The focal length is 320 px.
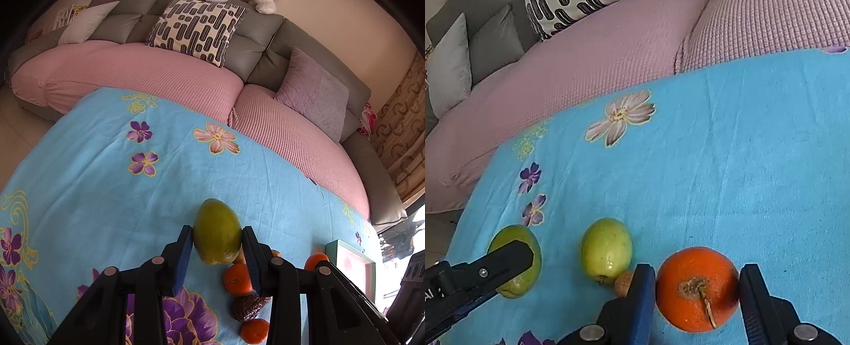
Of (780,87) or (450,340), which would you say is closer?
(780,87)

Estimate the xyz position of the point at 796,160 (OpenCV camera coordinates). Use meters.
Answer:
(0.110, -0.009, 0.201)

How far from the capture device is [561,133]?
1.312 ft

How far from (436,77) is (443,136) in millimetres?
429

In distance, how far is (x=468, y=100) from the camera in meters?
1.116

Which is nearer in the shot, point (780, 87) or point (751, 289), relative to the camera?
point (751, 289)

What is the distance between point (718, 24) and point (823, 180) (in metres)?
0.312

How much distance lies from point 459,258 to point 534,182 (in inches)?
5.98

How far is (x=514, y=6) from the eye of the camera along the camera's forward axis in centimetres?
108.9

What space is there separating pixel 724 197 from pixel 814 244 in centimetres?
7.4

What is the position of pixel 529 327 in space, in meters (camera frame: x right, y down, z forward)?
(-0.098, 0.129, 0.240)

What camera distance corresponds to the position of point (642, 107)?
0.339 m

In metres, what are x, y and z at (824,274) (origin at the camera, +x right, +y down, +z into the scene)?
(0.102, 0.056, 0.146)

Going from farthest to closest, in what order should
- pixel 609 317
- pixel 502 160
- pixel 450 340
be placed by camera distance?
1. pixel 502 160
2. pixel 450 340
3. pixel 609 317

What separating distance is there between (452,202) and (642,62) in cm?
89.6

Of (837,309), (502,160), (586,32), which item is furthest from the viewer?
(586,32)

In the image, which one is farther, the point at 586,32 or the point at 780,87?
the point at 586,32

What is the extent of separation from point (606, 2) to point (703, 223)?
2.331ft

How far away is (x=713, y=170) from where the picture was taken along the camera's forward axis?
23.6 centimetres

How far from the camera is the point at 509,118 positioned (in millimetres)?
640

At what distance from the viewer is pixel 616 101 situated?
0.379m

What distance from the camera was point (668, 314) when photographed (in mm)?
117

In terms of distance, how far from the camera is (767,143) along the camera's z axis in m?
0.222
